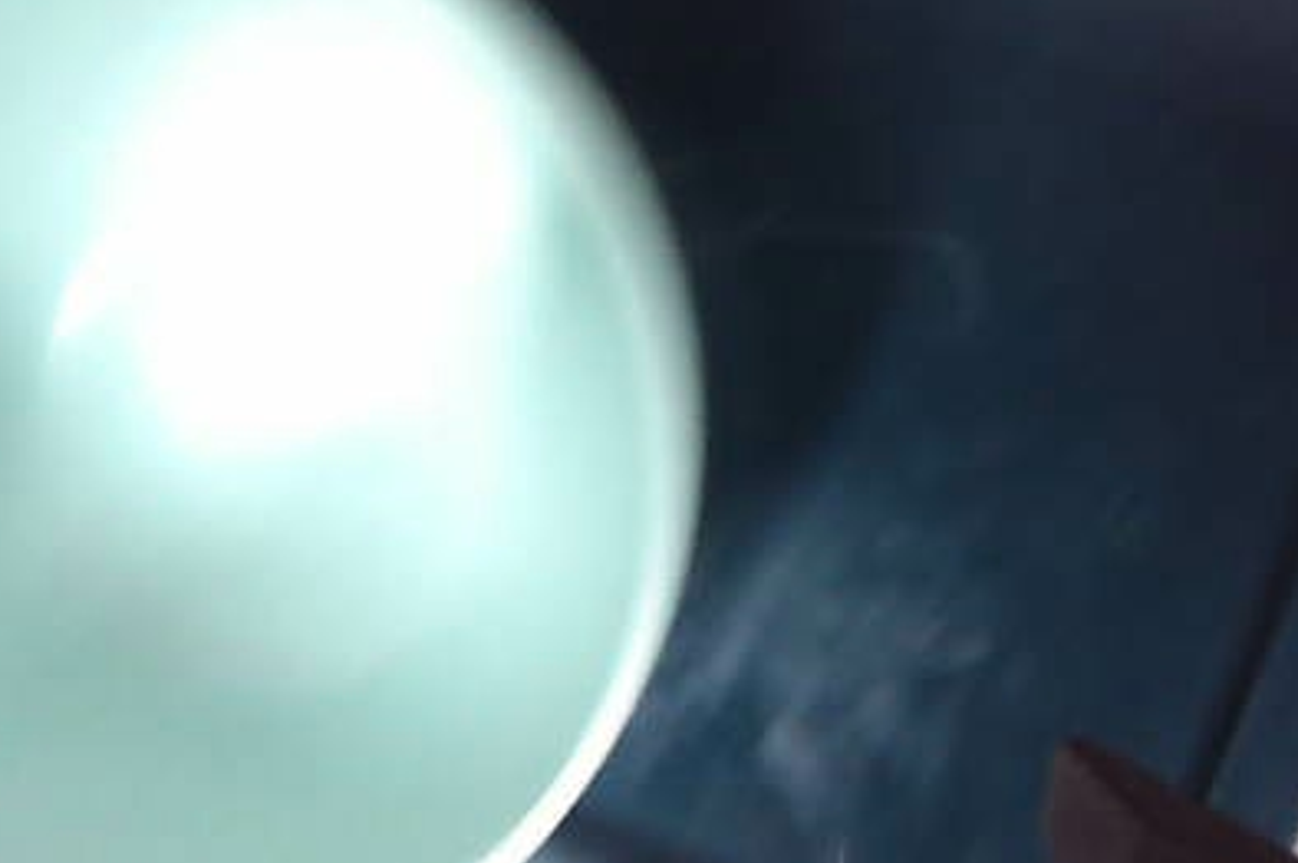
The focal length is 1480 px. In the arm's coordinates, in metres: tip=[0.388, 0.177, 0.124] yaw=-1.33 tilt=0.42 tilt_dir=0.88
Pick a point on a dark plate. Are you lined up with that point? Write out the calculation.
Dark plate: at (1069, 380)
Spot straight below the gripper: (591, 709)
Offset right in the picture ~ 0.052 m
Offset up in the picture ~ 0.036 m
Picture right, in the arm's axes = (cos(yaw), sin(yaw)) = (cos(-1.33), sin(-1.33)) = (0.238, -0.971)
Picture up, in the arm's axes = (-sin(yaw), cos(yaw)) = (0.971, 0.238)
Move = offset right * picture right + offset up * picture up = 0.052 * (0.238, -0.971) + 0.036 * (0.971, 0.238) = (0.047, -0.042) m
New position = tip + move = (0.388, 0.177) + (0.047, -0.042) = (0.435, 0.135) m
Length of the move = sqrt(0.047**2 + (-0.042)**2) = 0.063 m
Lined up (within 0.02 m)? 0.063 >= 0.02, so no
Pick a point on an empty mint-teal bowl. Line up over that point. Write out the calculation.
Empty mint-teal bowl: at (163, 446)
Spot straight below the gripper: (591, 709)
Offset right in the picture ~ -0.074 m
Offset up in the picture ~ 0.024 m
Picture right, in the arm's axes = (cos(yaw), sin(yaw)) = (cos(-1.33), sin(-1.33)) = (0.238, -0.971)
Picture up, in the arm's axes = (-sin(yaw), cos(yaw)) = (0.971, 0.238)
Move = offset right * picture right + offset up * picture up = -0.074 * (0.238, -0.971) + 0.024 * (0.971, 0.238) = (0.006, 0.078) m
New position = tip + move = (0.388, 0.177) + (0.006, 0.078) = (0.394, 0.255) m
Length of the move = sqrt(0.006**2 + 0.078**2) = 0.078 m
Lined up already (within 0.02 m)? 0.078 >= 0.02, so no
